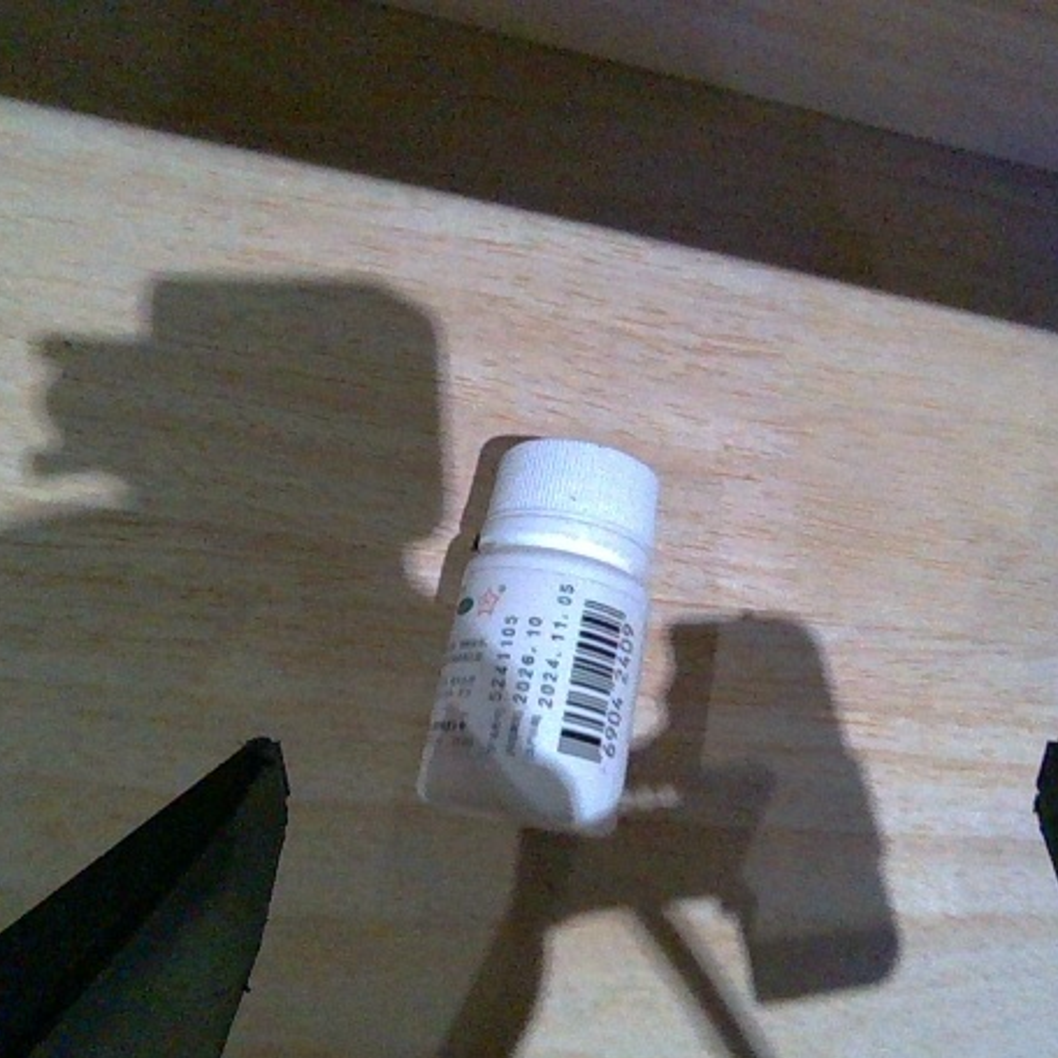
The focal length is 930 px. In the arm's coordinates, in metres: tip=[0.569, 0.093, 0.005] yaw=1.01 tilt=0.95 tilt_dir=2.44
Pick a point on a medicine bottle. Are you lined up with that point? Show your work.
Medicine bottle: at (546, 636)
Where the gripper would land if lowered straight down: (598, 812)
Offset right in the image ≈ -0.009 m
Offset up in the image ≈ 0.023 m
Image right, in the arm's axes = (cos(yaw), sin(yaw)) = (cos(1.01), sin(1.01)) = (0.532, 0.847)
Image up, in the arm's axes = (-sin(yaw), cos(yaw)) = (-0.847, 0.532)
Move = offset right × image right + offset up × image up = -0.009 × (0.532, 0.847) + 0.023 × (-0.847, 0.532) = (-0.024, 0.005) m
New position = tip + move = (0.569, 0.093) + (-0.024, 0.005) = (0.545, 0.098) m
Distance to move = √((-0.024)² + 0.005²) = 0.025 m
Lined up (within 0.02 m)? 0.025 ≥ 0.02, so no
